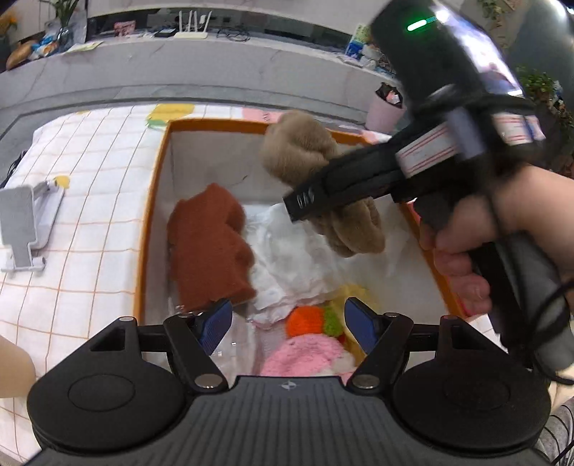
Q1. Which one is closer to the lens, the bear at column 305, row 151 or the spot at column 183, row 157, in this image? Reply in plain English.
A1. Of the bear at column 305, row 151 and the spot at column 183, row 157, the lower depth value goes to the bear at column 305, row 151.

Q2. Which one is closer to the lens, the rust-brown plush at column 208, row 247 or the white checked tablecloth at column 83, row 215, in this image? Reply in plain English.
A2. Of the rust-brown plush at column 208, row 247 and the white checked tablecloth at column 83, row 215, the lower depth value goes to the rust-brown plush.

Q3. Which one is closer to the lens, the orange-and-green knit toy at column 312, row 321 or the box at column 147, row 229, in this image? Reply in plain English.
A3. Of the orange-and-green knit toy at column 312, row 321 and the box at column 147, row 229, the lower depth value goes to the box.

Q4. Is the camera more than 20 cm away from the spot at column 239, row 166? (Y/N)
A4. Y

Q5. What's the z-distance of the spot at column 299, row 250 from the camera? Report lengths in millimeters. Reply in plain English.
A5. The depth of the spot at column 299, row 250 is 255 mm.

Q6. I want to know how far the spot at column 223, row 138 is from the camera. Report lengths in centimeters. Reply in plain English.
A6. Measured from the camera, the spot at column 223, row 138 is 23.6 cm away.

